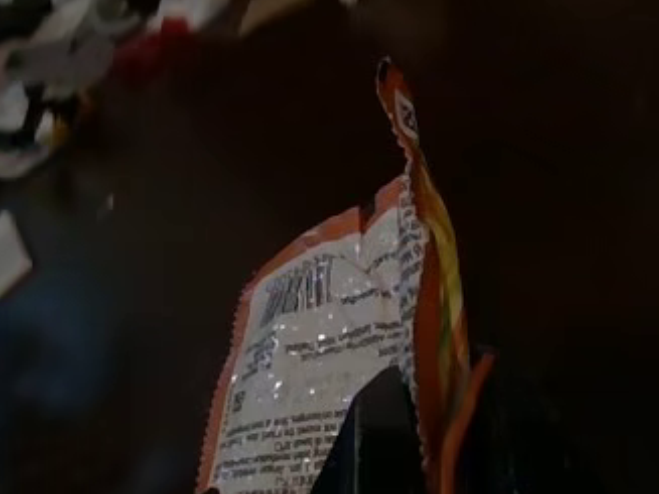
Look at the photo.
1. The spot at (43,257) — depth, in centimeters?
Approximately 43.0 cm.
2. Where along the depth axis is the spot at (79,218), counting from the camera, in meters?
Its depth is about 0.437 m.
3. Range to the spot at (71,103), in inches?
Around 21.5 in.
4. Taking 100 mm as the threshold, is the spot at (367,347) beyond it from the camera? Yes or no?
Yes
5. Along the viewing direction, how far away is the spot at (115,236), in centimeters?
I'd say 39.3 cm.
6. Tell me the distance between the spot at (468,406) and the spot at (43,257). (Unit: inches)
I get 14.7 in.
